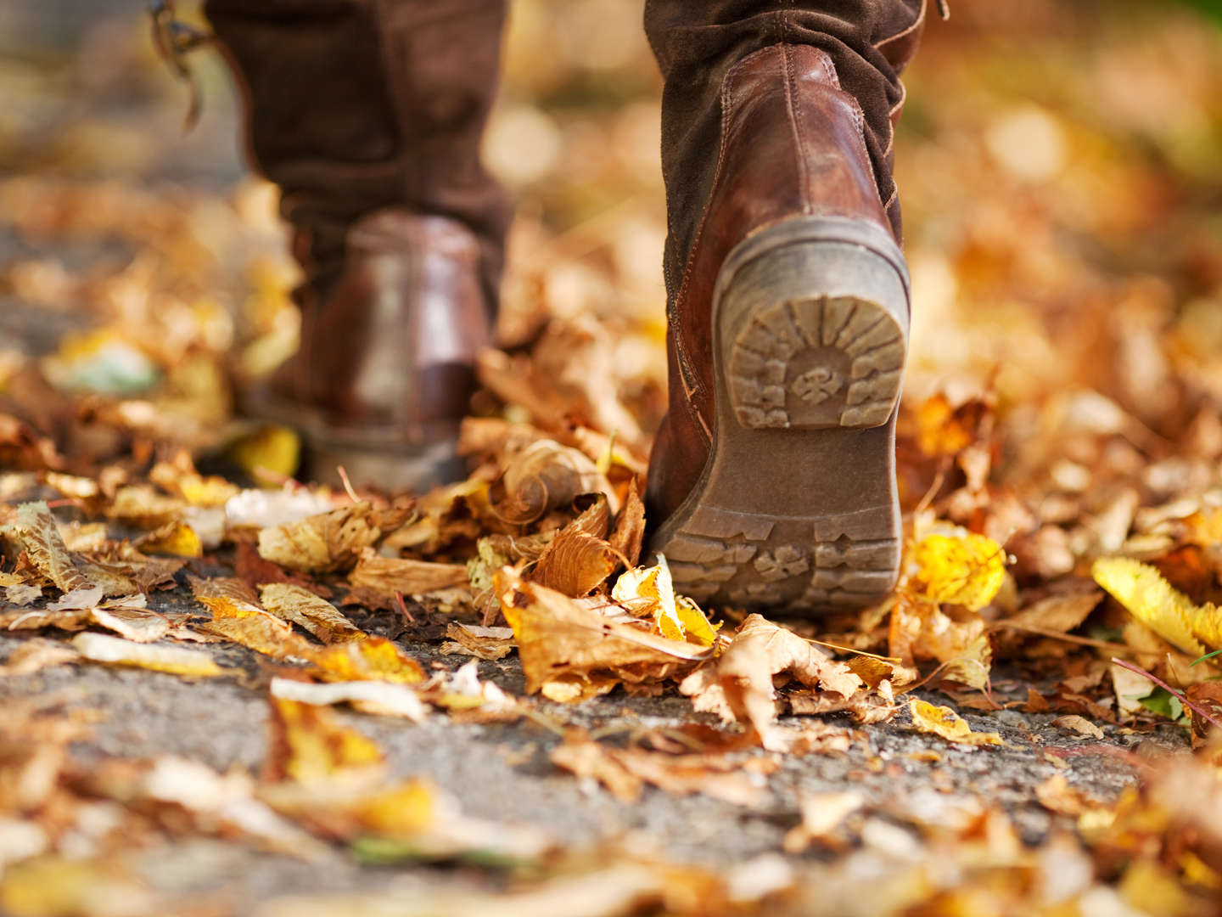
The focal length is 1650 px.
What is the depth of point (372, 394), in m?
0.922
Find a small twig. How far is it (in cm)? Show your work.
Pixel: (1064, 636)
Endpoints: (994, 624), (1135, 653)
Span in pixels = sqrt((1135 - 994)^2 + (653 - 624)^2) = 144 px
Actual span: about 6.6 cm
Distance = focal length * actual span / span in pixels = 1650 * 6.6 / 144 = 75.6 cm
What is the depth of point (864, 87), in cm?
71.1
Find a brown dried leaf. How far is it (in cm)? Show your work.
Pixel: (585, 644)
Endpoints: (501, 609), (682, 672)
Span in pixels = sqrt((682 - 501)^2 + (672 - 609)^2) = 192 px
Actual span: about 7.6 cm
Distance = focal length * actual span / span in pixels = 1650 * 7.6 / 192 = 65.3 cm
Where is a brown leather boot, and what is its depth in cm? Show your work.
Pixel: (786, 347)
Endpoints: (776, 602), (796, 44)
Span in pixels = sqrt((796 - 776)^2 + (602 - 44)^2) = 558 px
Actual span: about 22.9 cm
Distance = focal length * actual span / span in pixels = 1650 * 22.9 / 558 = 67.7 cm
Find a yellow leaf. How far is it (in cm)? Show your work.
Pixel: (146, 655)
Endpoints: (72, 644), (230, 670)
Span in pixels = sqrt((230 - 72)^2 + (670 - 644)^2) = 160 px
Actual span: about 6.2 cm
Distance = focal length * actual span / span in pixels = 1650 * 6.2 / 160 = 63.9 cm
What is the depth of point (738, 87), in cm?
69.4
